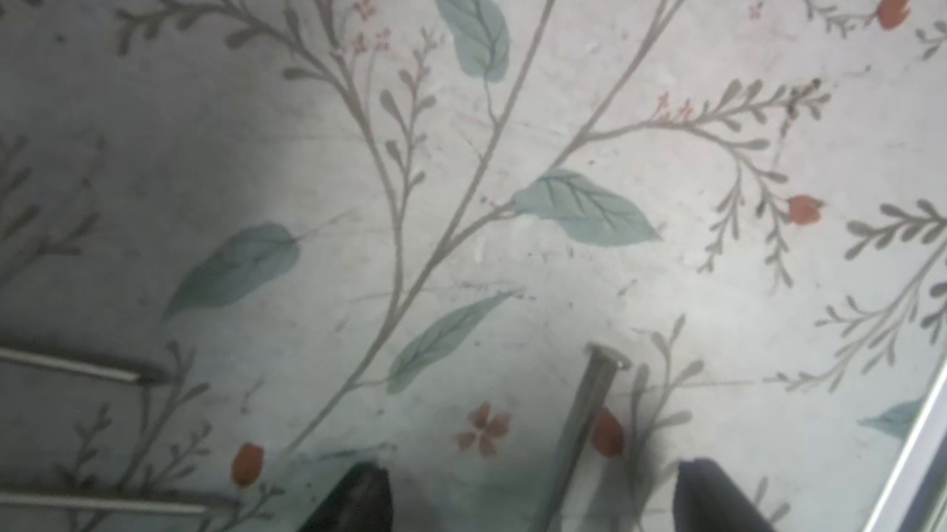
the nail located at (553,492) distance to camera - 10.5 centimetres
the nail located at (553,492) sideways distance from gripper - 0.5 centimetres to the right
